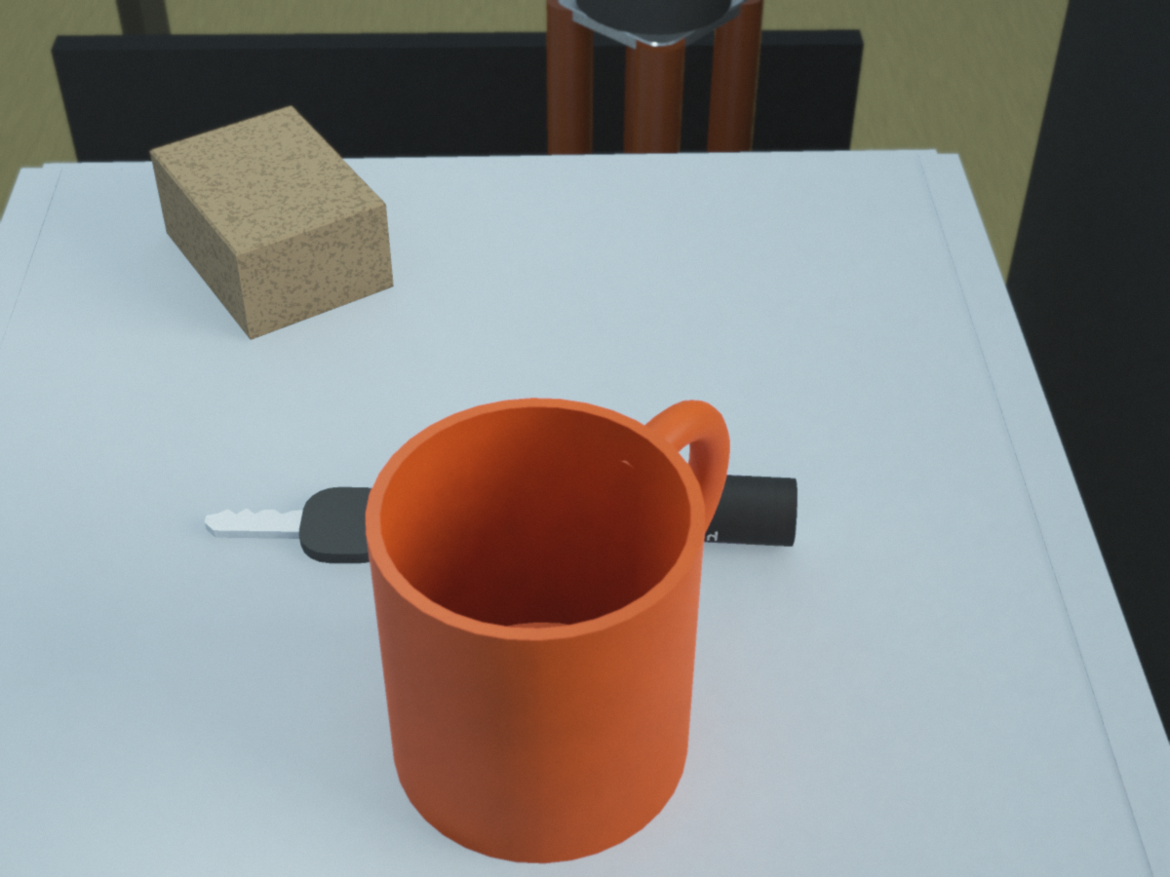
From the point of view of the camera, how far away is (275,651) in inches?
16.45

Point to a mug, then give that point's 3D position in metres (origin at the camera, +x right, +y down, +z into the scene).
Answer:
(540,556), at (-0.011, 0.029, 0.404)

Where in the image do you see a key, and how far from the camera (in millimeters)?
(314, 525), 445 millimeters

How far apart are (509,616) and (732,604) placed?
0.059 m

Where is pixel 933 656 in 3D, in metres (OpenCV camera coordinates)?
(0.087, 0.055, 0.418)

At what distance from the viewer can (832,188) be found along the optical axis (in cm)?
56.8

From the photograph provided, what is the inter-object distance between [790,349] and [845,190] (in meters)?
0.089

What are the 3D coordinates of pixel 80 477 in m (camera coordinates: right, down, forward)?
(-0.140, 0.011, 0.463)

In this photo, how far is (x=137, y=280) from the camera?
0.529 m

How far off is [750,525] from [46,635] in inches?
7.15

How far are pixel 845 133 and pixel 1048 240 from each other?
162mm

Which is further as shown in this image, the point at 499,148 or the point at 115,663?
the point at 499,148

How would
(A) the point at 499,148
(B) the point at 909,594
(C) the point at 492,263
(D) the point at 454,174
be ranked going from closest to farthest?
(B) the point at 909,594 < (C) the point at 492,263 < (D) the point at 454,174 < (A) the point at 499,148

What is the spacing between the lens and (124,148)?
1.165 meters

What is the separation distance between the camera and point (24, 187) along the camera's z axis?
1.856 ft

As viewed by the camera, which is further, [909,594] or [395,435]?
[395,435]

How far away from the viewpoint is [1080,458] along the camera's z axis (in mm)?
1112

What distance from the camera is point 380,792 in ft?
1.270

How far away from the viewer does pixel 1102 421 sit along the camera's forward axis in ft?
3.502
